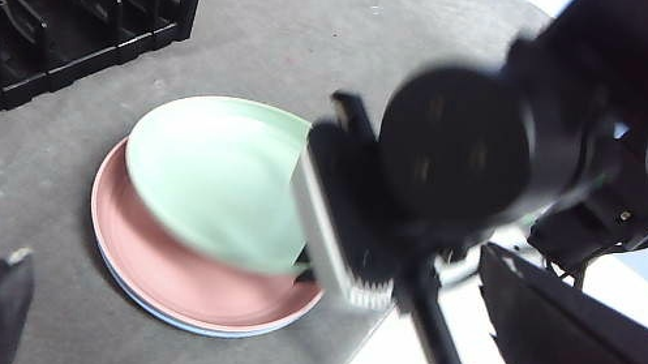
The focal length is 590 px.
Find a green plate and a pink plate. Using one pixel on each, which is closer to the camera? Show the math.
Green plate: at (211, 161), depth ≈ 52.2 cm
Pink plate: at (200, 291), depth ≈ 44.8 cm
Comparison: 44.8 < 52.2
Answer: pink plate
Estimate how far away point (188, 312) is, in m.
0.431
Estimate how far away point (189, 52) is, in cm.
63.5
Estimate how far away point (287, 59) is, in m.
0.674
